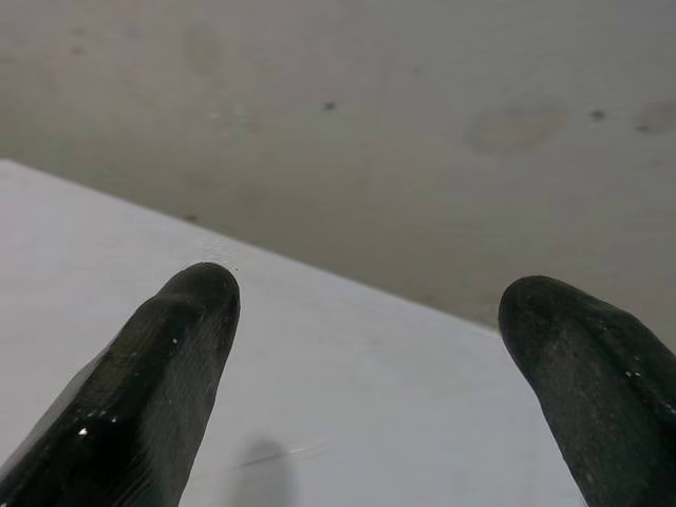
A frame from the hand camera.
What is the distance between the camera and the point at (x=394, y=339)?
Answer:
~27.9 centimetres
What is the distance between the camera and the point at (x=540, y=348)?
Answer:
~8.6 centimetres
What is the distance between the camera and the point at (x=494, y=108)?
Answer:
~35.8 centimetres
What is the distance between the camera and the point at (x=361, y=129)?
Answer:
~41.6 centimetres
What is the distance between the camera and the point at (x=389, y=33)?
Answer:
~37.3 centimetres
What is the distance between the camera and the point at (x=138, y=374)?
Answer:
~6.0 centimetres
